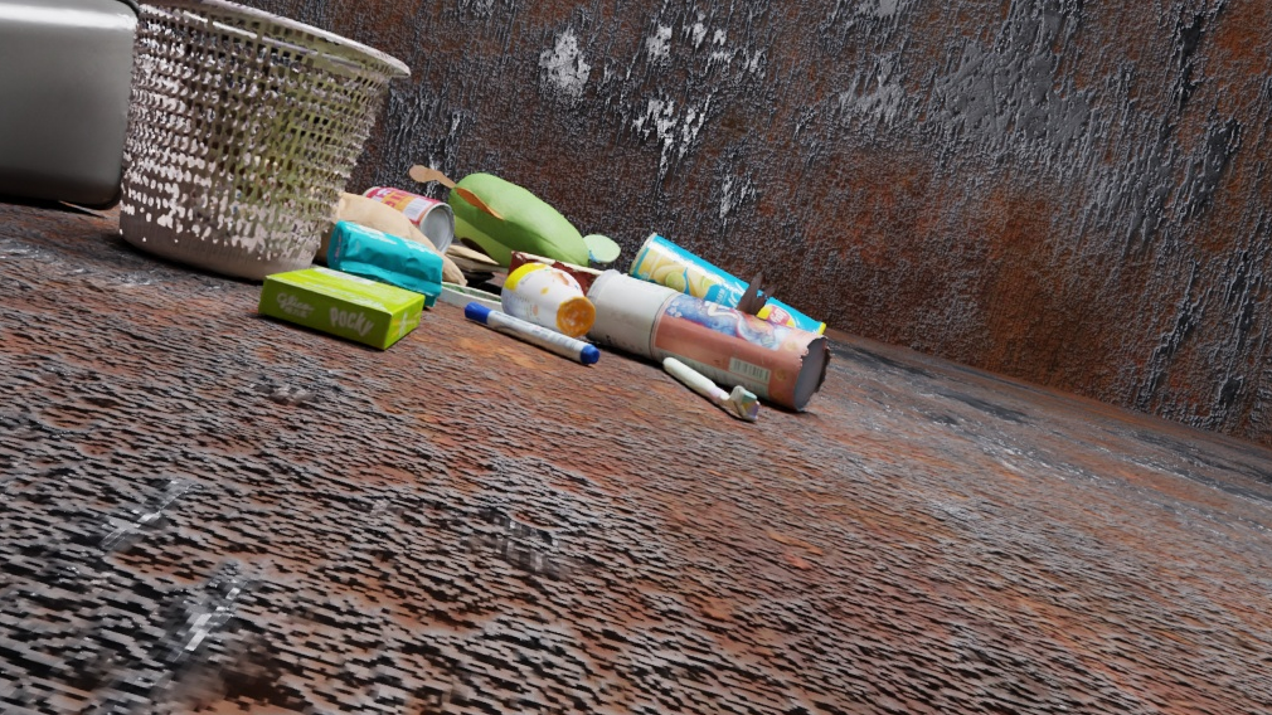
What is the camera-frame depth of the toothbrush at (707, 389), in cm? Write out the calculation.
Edge pixels: (665, 357), (757, 415)
Actual size across the view ≈ 8.8 cm
Size in the image = √((757 − 665)² + (415 − 357)²) = 109 px
Focal length ≈ 1160 px
Depth = focal length × actual size ÷ size in the image = 1160 × 8.8 ÷ 109 = 93.7 cm
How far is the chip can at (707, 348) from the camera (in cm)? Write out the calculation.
Edge pixels: (587, 295), (826, 372)
Actual size across the view ≈ 22.5 cm
Size in the image = √((826 − 587)² + (372 − 295)²) = 251 px
Depth = focal length × actual size ÷ size in the image = 1160 × 22.5 ÷ 251 = 104.0 cm
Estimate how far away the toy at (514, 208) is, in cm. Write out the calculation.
Edge pixels: (413, 164), (586, 266)
Actual size across the view ≈ 22.6 cm
Size in the image = √((586 − 413)² + (266 − 164)²) = 201 px
Depth = focal length × actual size ÷ size in the image = 1160 × 22.6 ÷ 201 = 130.4 cm
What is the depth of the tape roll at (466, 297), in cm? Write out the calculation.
Edge pixels: (440, 292), (501, 305)
Actual size across the view ≈ 6.1 cm
Size in the image = √((501 − 440)² + (305 − 292)²) = 62 px
Depth = focal length × actual size ÷ size in the image = 1160 × 6.1 ÷ 62 = 114.1 cm
